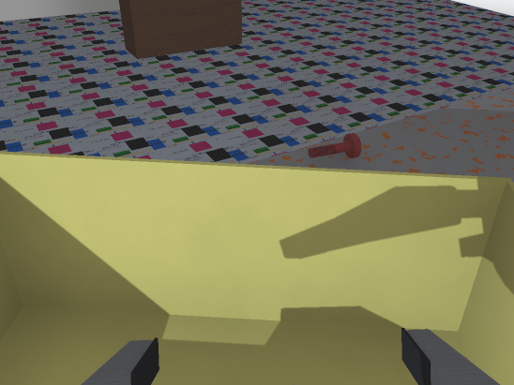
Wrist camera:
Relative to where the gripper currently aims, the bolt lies 53 mm to the right and 62 mm up.
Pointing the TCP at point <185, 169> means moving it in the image up.
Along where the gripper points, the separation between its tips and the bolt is 245 mm.
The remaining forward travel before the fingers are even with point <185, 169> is 66 mm.
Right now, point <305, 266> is 89 mm from the gripper tips.
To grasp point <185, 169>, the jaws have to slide left.
